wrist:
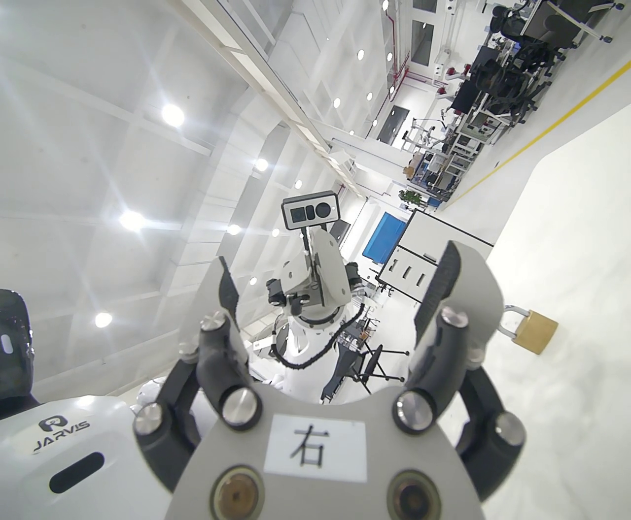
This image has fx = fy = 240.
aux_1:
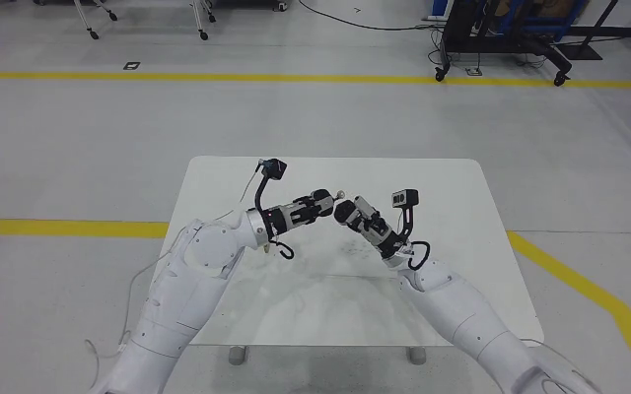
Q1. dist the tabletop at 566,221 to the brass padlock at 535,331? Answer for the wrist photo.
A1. Around 0.2 m, point to point.

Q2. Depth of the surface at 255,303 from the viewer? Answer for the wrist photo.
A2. 5.9 m.

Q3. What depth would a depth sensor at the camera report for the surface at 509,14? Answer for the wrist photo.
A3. 3.0 m or so.

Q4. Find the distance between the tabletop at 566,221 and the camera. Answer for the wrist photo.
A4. Close to 0.3 m.

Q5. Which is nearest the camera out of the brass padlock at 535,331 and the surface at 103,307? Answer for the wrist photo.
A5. The brass padlock at 535,331 is in front.

